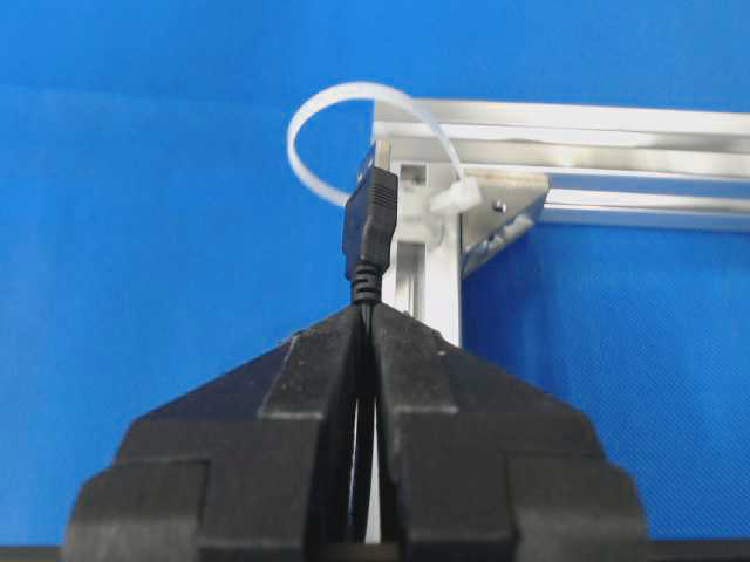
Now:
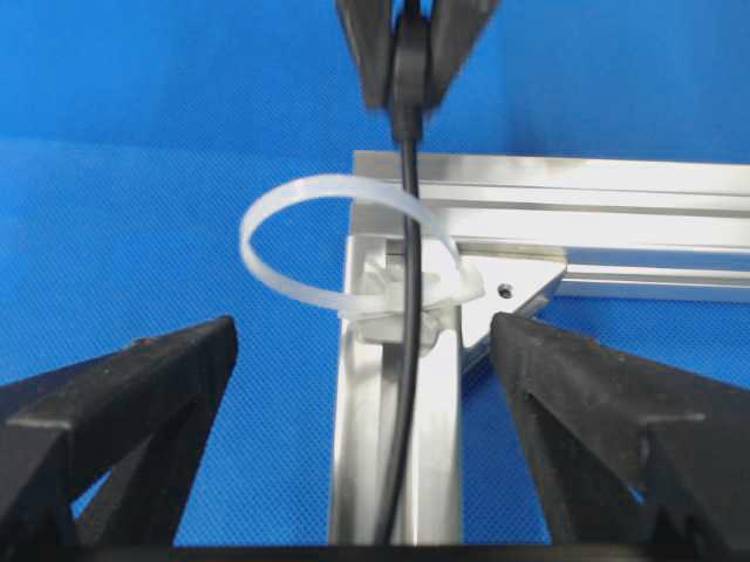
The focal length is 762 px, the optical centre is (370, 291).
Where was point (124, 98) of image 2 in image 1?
[174, 66]
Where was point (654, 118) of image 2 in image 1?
[627, 87]
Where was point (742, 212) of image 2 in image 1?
[694, 148]
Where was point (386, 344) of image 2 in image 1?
[400, 243]
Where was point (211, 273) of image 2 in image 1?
[250, 203]
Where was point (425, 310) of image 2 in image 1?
[433, 215]
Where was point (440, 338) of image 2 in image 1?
[444, 239]
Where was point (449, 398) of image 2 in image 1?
[451, 283]
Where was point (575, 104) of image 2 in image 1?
[560, 75]
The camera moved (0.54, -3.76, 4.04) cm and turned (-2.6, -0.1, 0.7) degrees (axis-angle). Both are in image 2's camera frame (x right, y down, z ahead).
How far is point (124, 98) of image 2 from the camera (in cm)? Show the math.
Match in image 1: (174, 66)
Lens distortion: small
Corrected for the turn = (174, 66) rotated by (2.6, 0.1, -0.7) degrees = (170, 30)
Disparity in y = 30 − 98 = -68 px
Pixels from centre = 30 − 291 = -261 px
Depth = (focal length × move down − pixels from centre × move ahead) ÷ disparity = (762 × (-3.76) − (-261) × 4.04) ÷ (-68) = (-2865.12 − (-1054.44)) ÷ (-68) = -1810.68 ÷ (-68) = 26.6 cm
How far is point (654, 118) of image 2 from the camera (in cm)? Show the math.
Match in image 1: (627, 87)
Lens distortion: small
Corrected for the turn = (627, 87) rotated by (2.6, 0.1, -0.7) degrees = (629, 46)
Disparity in y = 46 − 118 = -72 px
Pixels from centre = 46 − 291 = -245 px
Depth = (focal length × move down − pixels from centre × move ahead) ÷ disparity = (762 × (-3.76) − (-245) × 4.04) ÷ (-72) = (-2865.12 − (-989.8)) ÷ (-72) = -1875.32 ÷ (-72) = 26.0 cm
